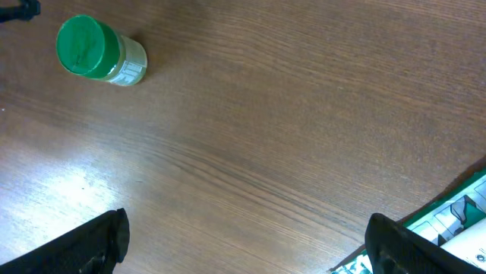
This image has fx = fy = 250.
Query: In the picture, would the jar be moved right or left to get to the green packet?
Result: right
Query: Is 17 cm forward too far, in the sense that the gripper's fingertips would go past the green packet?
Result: Yep
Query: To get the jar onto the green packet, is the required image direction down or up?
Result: down
